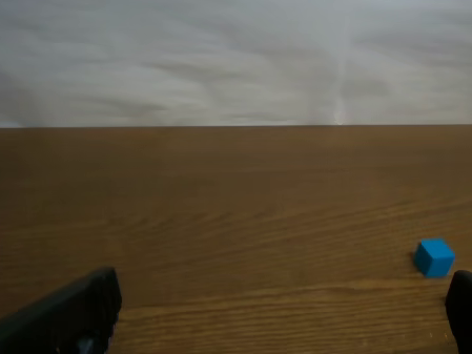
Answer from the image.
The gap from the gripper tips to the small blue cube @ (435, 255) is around 29.1cm.
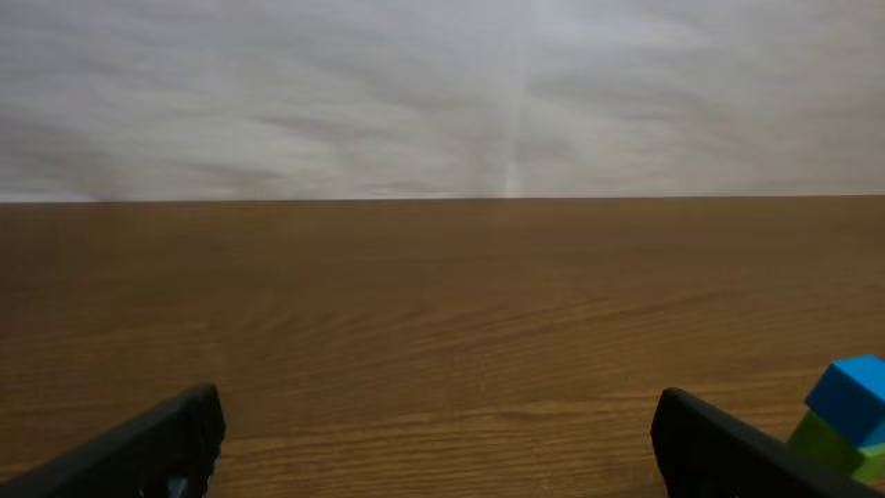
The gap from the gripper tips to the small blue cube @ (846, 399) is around 23.1cm.
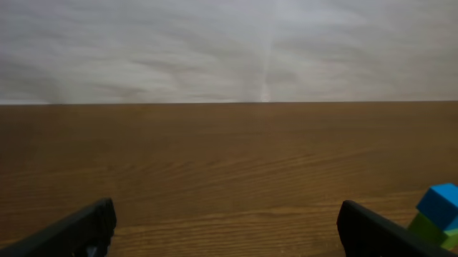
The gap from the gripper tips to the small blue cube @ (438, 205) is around 23.1cm.
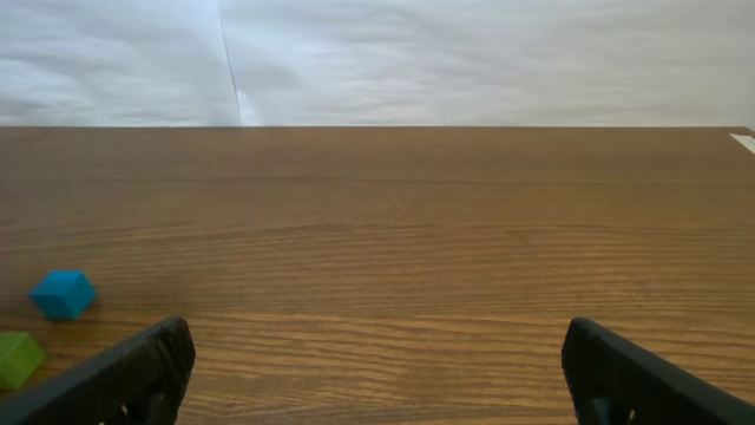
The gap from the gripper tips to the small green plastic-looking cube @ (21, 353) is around 28.8cm.
